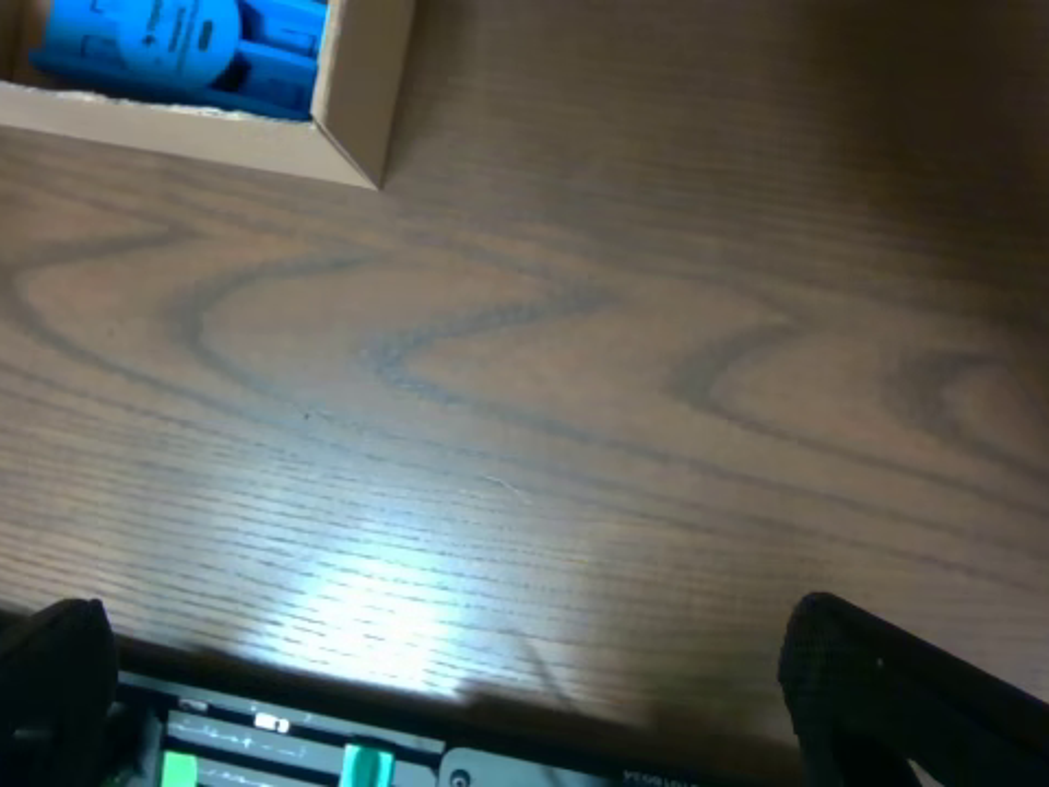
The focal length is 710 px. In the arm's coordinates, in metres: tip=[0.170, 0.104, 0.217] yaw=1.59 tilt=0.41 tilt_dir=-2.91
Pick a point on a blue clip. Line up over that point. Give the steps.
Blue clip: at (213, 53)
Going straight down, the gripper lands at: (492, 453)
Gap right in the picture: about -0.117 m
Gap up in the picture: about 0.171 m
Picture right, in the arm's axes = (cos(yaw), sin(yaw)) = (cos(1.59), sin(1.59)) = (-0.019, 1.000)
Picture up, in the arm's axes = (-sin(yaw), cos(yaw)) = (-1.000, -0.019)
Move = gap right * picture right + gap up * picture up = -0.117 * (-0.019, 1.000) + 0.171 * (-1.000, -0.019) = (-0.169, -0.120) m
Target = tip + move = (0.170, 0.104) + (-0.169, -0.120) = (0.001, -0.016) m
Length of the move = sqrt((-0.169)^2 + (-0.120)^2) = 0.207 m
Lined up before the move (within 0.02 m)? 0.207 >= 0.02, so no
